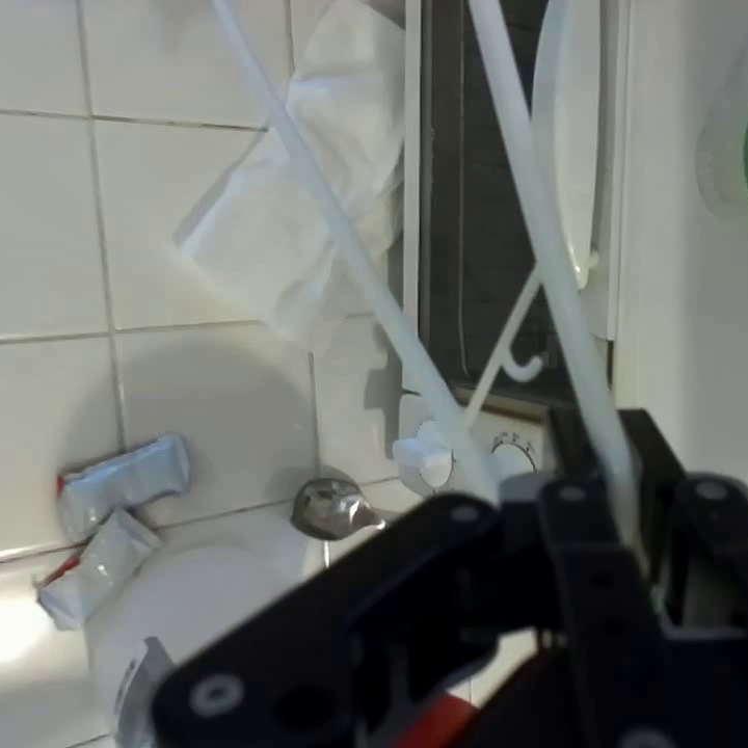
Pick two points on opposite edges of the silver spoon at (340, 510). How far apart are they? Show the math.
Actual size ≈ 4.1 cm
Edges: (318, 539), (359, 486)
Size in the image = √((359 − 318)² + (539 − 486)²) = 67 px
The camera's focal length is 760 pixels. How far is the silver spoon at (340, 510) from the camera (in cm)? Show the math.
Distance = focal length × actual size / size in the image = 760 × 4.1 / 67 = 46.5 cm
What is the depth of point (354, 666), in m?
0.092
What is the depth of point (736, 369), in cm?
38.5
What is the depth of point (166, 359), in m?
0.424
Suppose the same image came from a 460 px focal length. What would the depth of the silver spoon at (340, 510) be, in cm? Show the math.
Distance = focal length × actual size / size in the image = 460 × 4.1 / 67 = 28.1 cm
